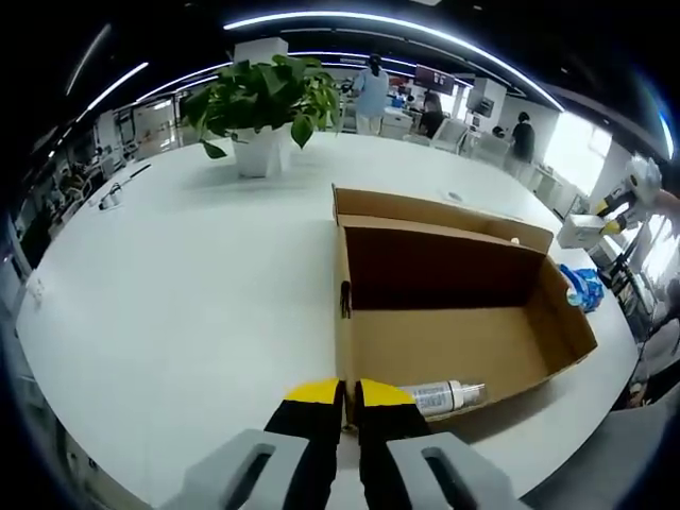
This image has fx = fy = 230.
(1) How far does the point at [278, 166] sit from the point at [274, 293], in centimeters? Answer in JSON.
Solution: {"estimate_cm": 35.9}
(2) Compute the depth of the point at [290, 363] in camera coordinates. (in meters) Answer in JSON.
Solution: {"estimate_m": 0.194}
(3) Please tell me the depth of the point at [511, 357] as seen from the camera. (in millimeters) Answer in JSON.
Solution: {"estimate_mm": 209}
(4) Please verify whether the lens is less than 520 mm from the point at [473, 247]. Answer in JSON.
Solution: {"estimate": true}
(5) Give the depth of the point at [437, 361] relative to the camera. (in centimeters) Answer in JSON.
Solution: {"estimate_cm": 20.2}
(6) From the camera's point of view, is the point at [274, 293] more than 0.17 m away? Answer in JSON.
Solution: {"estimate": true}
